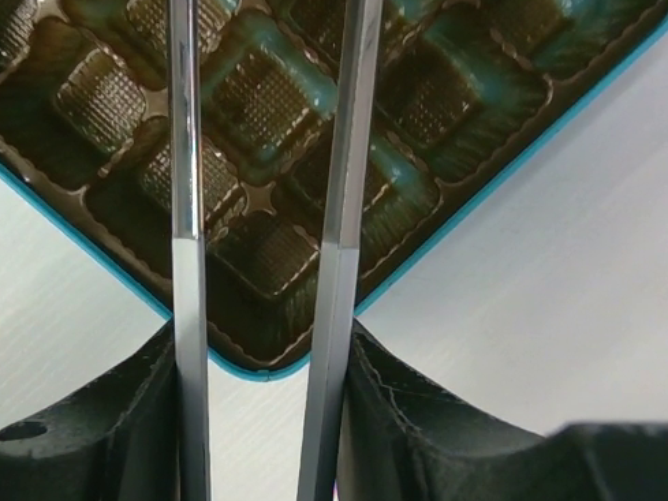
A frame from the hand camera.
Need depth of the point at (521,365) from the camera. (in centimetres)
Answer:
26.6 centimetres
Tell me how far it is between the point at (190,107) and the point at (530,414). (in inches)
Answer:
9.0 inches
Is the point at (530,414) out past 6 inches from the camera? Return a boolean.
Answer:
true
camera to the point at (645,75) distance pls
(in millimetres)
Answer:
234 millimetres
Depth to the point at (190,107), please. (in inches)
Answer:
3.9 inches
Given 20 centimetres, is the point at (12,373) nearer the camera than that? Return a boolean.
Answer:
false
